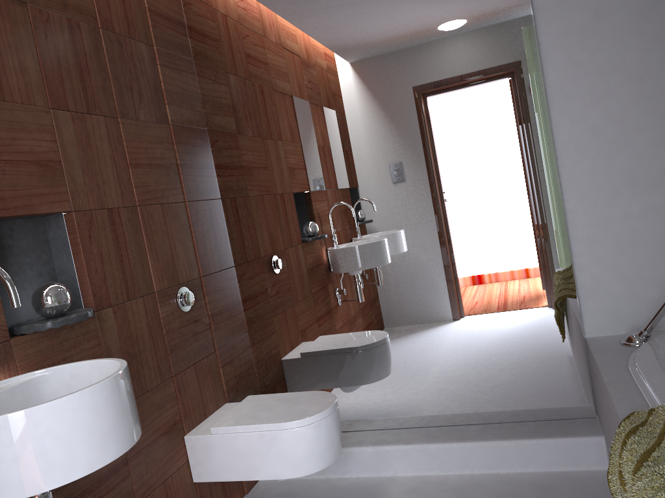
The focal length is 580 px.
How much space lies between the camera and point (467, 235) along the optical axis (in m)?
2.33

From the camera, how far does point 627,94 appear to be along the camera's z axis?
2.12 meters

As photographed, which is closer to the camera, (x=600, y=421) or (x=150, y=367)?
(x=150, y=367)

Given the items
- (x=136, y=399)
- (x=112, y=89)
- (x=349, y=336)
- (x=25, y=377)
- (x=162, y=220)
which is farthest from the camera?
(x=349, y=336)

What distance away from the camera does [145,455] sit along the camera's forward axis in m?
1.91

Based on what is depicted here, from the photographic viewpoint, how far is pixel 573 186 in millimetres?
2213

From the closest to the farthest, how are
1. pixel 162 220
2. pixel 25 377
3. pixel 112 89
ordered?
pixel 25 377
pixel 112 89
pixel 162 220

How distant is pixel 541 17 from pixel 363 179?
0.92 meters

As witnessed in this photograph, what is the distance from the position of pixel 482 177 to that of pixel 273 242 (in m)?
0.95

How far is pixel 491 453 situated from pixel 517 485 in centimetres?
16

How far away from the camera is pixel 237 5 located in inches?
98.6

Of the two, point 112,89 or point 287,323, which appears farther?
point 287,323

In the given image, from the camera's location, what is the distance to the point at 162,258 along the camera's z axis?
7.07ft

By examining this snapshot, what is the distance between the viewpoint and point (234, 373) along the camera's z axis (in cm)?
251

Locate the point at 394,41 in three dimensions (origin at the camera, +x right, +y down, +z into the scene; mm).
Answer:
(250, -840, 2324)

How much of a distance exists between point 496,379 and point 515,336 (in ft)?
0.66

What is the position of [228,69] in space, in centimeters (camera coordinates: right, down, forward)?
(-46, -80, 256)

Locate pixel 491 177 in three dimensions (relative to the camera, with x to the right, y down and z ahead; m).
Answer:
(0.63, -0.28, 2.28)

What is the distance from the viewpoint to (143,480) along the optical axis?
188 centimetres

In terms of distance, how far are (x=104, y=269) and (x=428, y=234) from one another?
4.11ft

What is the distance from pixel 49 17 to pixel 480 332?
1.92 metres

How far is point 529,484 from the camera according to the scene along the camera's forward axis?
6.97 feet

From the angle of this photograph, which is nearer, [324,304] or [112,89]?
[112,89]
